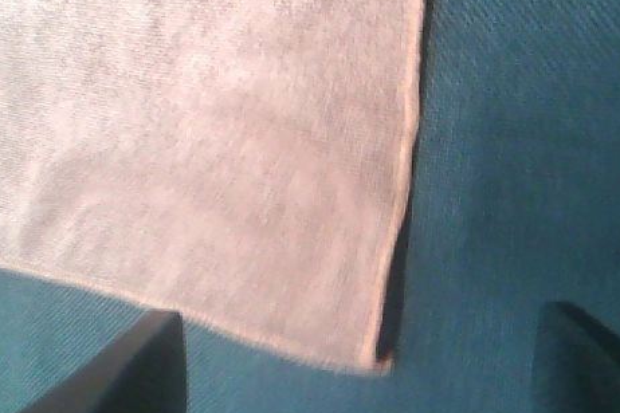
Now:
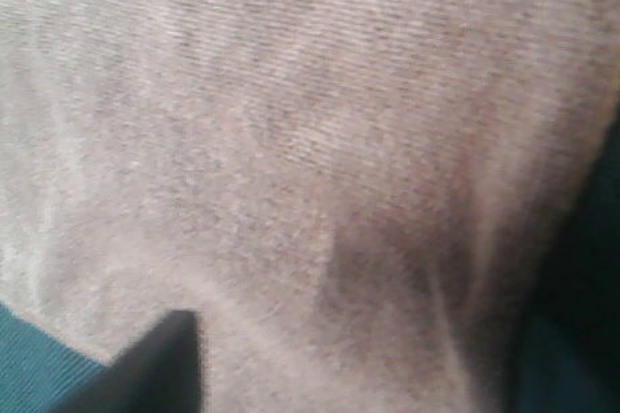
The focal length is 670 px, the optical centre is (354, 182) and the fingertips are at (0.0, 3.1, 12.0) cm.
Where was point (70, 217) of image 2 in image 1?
[55, 166]
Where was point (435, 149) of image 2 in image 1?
[322, 70]
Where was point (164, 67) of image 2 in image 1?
[137, 45]
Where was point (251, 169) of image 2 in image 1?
[199, 104]
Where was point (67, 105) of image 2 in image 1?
[59, 79]
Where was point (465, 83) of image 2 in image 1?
[336, 28]
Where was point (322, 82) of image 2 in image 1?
[248, 39]
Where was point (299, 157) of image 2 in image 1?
[232, 89]
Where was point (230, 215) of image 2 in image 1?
[185, 136]
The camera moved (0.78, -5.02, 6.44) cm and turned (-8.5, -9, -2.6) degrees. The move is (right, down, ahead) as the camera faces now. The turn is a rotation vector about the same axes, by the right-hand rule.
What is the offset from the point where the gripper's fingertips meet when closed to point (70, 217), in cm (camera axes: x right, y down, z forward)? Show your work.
Match in image 1: (55, 166)
Lens distortion: small
Without the rotation = (55, 166) rotated by (8.5, 9, 2.6) degrees = (174, 58)
Shift in y = 58 - 217 = -159 px
Pixels from centre = 58 - 182 = -124 px
Depth = (focal length * move down - pixels from centre * move ahead) / shift = (670 * (-5.02) - (-124) * 6.44) / (-159) = (-3363.4 - (-798.56)) / (-159) = -2564.84 / (-159) = 16.1 cm
Right of the camera = (x - centre x) * depth / focal length = (70 - 354) * 16.1 / 670 = -6.8 cm
Down from the camera = (y - centre y) * depth / focal length = (217 - 182) * 16.1 / 670 = 0.8 cm
Offset = (right, down, depth) - fingertips = (-6.8, 0.8, 16.1) - (0.0, 3.1, 12.0) = (-6.8, -2.3, 4.1) cm
Between the fingers? no
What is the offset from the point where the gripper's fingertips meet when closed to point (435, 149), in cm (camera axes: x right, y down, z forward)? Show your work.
Match in image 1: (322, 70)
Lens distortion: small
Without the rotation = (322, 70) rotated by (8.5, 9, 2.6) degrees = (436, -36)
Shift in y = -36 - 149 = -185 px
Pixels from centre = -36 - 182 = -218 px
Depth = (focal length * move down - pixels from centre * move ahead) / shift = (670 * (-5.02) - (-218) * 6.44) / (-185) = (-3363.4 - (-1403.92)) / (-185) = -1959.48 / (-185) = 10.6 cm
Right of the camera = (x - centre x) * depth / focal length = (435 - 354) * 10.6 / 670 = 1.3 cm
Down from the camera = (y - centre y) * depth / focal length = (149 - 182) * 10.6 / 670 = -0.5 cm
Offset = (right, down, depth) - fingertips = (1.3, -0.5, 10.6) - (0.0, 3.1, 12.0) = (1.3, -3.6, -1.4) cm
Between the fingers? no
